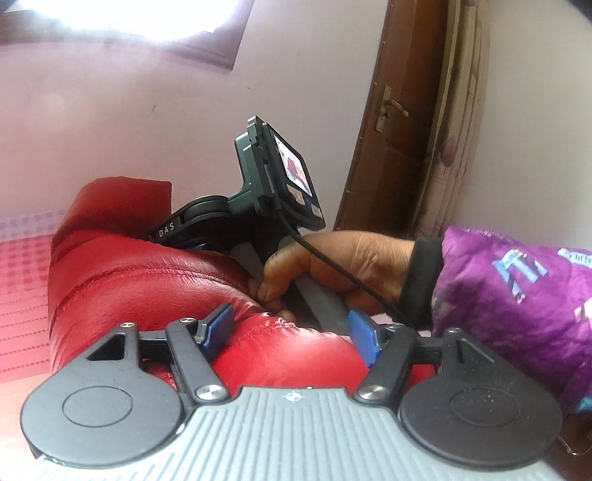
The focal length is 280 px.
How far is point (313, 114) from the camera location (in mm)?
701

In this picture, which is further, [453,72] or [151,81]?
[453,72]

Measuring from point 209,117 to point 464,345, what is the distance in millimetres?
601

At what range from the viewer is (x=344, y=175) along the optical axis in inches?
34.47

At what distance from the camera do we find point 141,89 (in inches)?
16.03

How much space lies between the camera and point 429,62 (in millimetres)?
994

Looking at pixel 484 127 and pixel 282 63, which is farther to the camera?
pixel 484 127

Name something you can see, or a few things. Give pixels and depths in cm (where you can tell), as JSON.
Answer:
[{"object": "shiny red padded jacket", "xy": [148, 281]}, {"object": "purple sleeve", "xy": [517, 295]}, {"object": "wooden door", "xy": [392, 121], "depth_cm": 94.5}]

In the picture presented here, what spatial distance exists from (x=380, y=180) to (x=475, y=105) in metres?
0.892

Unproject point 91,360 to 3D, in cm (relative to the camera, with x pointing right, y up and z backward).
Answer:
(-6.4, -3.6, -6.3)

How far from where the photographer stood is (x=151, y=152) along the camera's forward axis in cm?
47.7

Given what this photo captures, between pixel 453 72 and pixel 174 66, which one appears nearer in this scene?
pixel 174 66

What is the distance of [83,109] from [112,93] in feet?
0.211

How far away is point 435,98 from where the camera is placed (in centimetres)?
111.5

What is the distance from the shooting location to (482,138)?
4.066 feet

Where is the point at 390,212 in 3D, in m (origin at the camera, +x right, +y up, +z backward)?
(0.408, 0.150, -1.147)

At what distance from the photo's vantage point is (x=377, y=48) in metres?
0.750

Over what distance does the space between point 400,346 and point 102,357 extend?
9.8 cm
